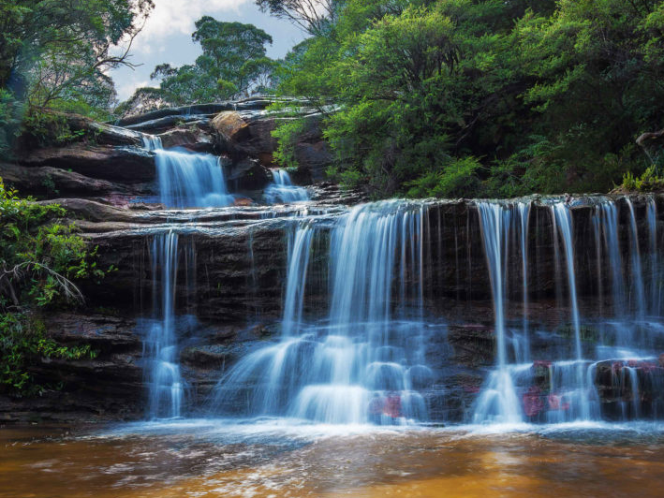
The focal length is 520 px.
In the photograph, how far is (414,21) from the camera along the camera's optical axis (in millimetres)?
15446

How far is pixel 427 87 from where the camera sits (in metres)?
16.3

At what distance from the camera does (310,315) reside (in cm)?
1053

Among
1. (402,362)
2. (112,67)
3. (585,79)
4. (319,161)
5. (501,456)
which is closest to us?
(501,456)

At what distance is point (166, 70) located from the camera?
57155 millimetres

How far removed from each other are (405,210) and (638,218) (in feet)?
14.0

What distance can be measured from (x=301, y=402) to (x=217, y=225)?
4.63 meters

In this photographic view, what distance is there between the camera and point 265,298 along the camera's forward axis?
10.6 meters

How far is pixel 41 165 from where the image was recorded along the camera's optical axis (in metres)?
17.9

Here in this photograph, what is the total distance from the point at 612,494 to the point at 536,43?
14.0 meters

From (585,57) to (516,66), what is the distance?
6.68 feet

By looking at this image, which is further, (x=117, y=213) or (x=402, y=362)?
(x=117, y=213)

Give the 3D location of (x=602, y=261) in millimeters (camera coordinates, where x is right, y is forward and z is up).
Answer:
(5038, 9707, -237)

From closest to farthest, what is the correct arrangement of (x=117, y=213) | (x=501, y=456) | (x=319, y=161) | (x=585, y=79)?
(x=501, y=456) < (x=117, y=213) < (x=585, y=79) < (x=319, y=161)

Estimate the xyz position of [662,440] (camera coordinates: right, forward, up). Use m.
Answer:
(3.94, 6.19, -2.28)

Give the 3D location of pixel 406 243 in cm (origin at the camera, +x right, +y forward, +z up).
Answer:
(149, 1038, 10)

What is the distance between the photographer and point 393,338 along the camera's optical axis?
9.67 metres

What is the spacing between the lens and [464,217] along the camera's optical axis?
10.1 metres

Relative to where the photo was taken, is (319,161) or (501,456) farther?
(319,161)

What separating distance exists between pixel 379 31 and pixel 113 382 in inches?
486

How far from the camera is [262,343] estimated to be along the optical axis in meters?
9.94

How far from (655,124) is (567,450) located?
43.0ft

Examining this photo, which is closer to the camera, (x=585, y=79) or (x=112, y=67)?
(x=585, y=79)
